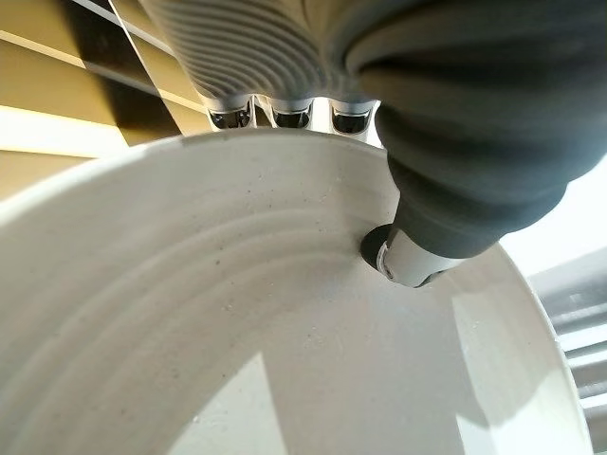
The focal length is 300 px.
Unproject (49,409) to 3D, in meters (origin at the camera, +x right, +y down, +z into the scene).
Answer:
(-0.062, 0.039, 0.070)

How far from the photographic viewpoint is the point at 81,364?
7.7 cm

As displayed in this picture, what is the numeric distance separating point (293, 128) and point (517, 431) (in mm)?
161

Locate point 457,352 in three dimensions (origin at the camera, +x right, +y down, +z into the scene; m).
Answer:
(0.068, 0.049, 0.137)

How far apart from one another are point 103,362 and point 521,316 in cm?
17.3

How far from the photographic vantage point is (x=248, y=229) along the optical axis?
10.7 centimetres

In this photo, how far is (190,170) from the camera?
0.290 feet

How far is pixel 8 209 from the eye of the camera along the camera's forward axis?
0.200ft

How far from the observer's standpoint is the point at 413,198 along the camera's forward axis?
0.238 ft

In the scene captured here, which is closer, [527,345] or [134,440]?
[134,440]

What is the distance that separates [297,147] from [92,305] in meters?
0.079

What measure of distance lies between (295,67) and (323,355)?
0.319 ft

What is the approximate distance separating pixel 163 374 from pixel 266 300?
4.0 cm

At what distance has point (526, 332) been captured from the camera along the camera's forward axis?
14.6cm

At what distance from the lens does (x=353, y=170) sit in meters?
0.119

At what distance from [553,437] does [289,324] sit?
13.1 cm

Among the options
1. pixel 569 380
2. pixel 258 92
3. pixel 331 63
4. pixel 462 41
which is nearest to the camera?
pixel 462 41

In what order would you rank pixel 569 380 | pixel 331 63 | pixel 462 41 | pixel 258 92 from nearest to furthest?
pixel 462 41 → pixel 331 63 → pixel 258 92 → pixel 569 380

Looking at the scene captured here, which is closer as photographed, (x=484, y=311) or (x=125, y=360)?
(x=125, y=360)

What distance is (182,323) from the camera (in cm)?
9.4

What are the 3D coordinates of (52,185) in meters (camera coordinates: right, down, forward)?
(-0.058, -0.013, 0.068)

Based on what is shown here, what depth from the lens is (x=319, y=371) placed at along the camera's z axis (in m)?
0.113
